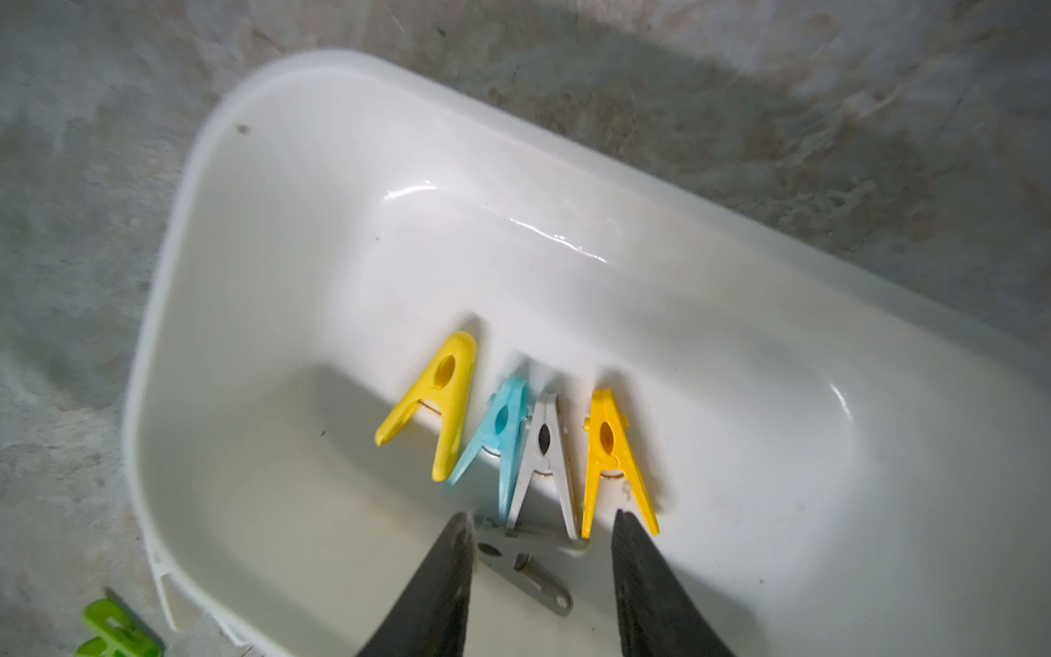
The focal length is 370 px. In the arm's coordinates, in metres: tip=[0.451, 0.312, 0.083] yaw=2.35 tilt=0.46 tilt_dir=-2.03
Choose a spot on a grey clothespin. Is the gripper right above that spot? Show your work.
Grey clothespin: at (545, 459)
Where the gripper would land: (559, 450)
Offset right in the image ≈ -0.006 m
Offset up in the image ≈ -0.005 m
Image right, in the arm's axes = (cos(yaw), sin(yaw)) = (cos(2.35), sin(2.35)) = (-0.703, 0.711)
Image up, in the arm's axes = (-sin(yaw), cos(yaw)) = (-0.711, -0.703)
Move = offset right × image right + offset up × image up = -0.006 × (-0.703, 0.711) + (-0.005) × (-0.711, -0.703) = (0.008, -0.001) m
Target = tip + move = (0.451, 0.312) + (0.008, -0.001) = (0.459, 0.311) m
Distance to move = √(0.008² + (-0.001)²) = 0.008 m
Lined up (within 0.02 m)? 0.008 < 0.02, so yes
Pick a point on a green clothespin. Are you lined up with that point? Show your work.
Green clothespin: at (122, 639)
Where the gripper would land: (559, 450)
Offset right in the image ≈ -0.242 m
Offset up in the image ≈ -0.115 m
Image right, in the arm's axes = (cos(yaw), sin(yaw)) = (cos(2.35), sin(2.35)) = (-0.703, 0.711)
Image up, in the arm's axes = (-sin(yaw), cos(yaw)) = (-0.711, -0.703)
Move = offset right × image right + offset up × image up = -0.242 × (-0.703, 0.711) + (-0.115) × (-0.711, -0.703) = (0.252, -0.091) m
Target = tip + move = (0.451, 0.312) + (0.252, -0.091) = (0.703, 0.221) m
Distance to move = √(0.252² + (-0.091)²) = 0.268 m
Lined up (within 0.02 m)? 0.268 ≥ 0.02, so no
